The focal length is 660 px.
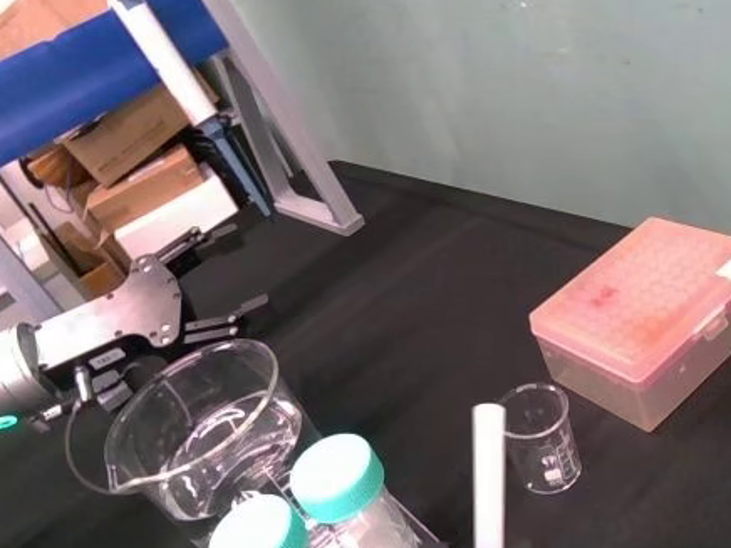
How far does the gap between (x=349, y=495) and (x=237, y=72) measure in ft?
1.85

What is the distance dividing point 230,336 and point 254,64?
1.070 feet

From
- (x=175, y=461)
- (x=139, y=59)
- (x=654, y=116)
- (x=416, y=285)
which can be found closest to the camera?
(x=175, y=461)

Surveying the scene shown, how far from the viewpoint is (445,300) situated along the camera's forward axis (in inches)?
21.04

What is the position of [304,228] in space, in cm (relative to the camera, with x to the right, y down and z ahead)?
(-6.7, -5.0, 76.4)

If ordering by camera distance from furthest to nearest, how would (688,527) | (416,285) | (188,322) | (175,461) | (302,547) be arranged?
(416,285) → (188,322) → (175,461) → (688,527) → (302,547)

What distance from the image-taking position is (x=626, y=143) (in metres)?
0.84

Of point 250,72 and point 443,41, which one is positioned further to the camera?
point 443,41

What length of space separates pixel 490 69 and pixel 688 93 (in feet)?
1.06

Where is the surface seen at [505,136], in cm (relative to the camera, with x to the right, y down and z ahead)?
(22.2, -21.6, 104.3)

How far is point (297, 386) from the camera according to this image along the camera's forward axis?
0.52 meters

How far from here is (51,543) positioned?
485 mm

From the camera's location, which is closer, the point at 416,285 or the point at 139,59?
the point at 416,285

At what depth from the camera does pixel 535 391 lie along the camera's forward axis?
0.34 m

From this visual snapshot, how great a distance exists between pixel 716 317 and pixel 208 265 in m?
0.58

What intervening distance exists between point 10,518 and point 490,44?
31.64 inches

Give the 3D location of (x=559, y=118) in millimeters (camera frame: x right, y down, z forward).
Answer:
(271, -217, 916)

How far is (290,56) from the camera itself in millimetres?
1494

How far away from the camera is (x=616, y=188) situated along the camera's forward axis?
35.53 inches

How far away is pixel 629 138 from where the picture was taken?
83.1 centimetres

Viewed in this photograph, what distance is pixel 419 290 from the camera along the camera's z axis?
1.843 feet

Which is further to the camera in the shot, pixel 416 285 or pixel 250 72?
pixel 250 72

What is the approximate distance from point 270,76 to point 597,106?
43.2cm
